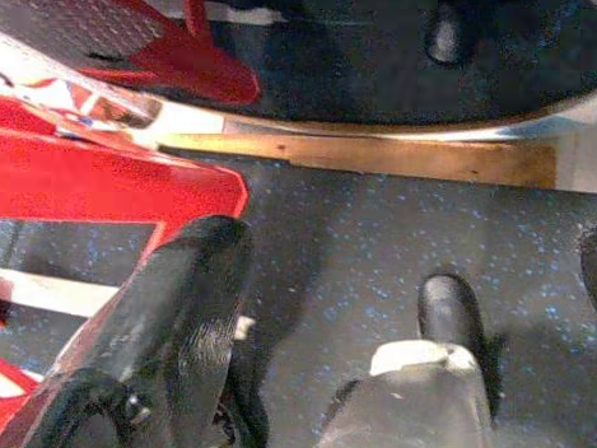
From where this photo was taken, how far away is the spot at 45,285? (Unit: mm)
~880 mm
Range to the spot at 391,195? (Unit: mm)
~658 mm
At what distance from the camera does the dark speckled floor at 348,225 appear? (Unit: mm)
~676 mm
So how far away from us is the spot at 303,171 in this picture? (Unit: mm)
~703 mm
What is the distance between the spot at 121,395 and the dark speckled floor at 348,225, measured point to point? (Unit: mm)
~622 mm
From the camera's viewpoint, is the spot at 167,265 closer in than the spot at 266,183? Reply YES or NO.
YES
